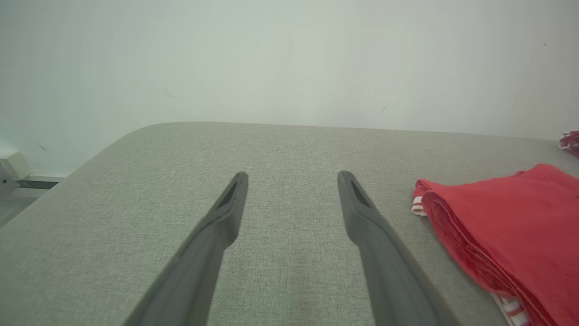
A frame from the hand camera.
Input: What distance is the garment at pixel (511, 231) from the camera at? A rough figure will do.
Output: Approximately 0.19 m
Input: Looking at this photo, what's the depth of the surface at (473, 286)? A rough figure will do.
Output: Approximately 0.18 m
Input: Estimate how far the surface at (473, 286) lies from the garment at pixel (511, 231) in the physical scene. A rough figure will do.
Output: Approximately 0.06 m
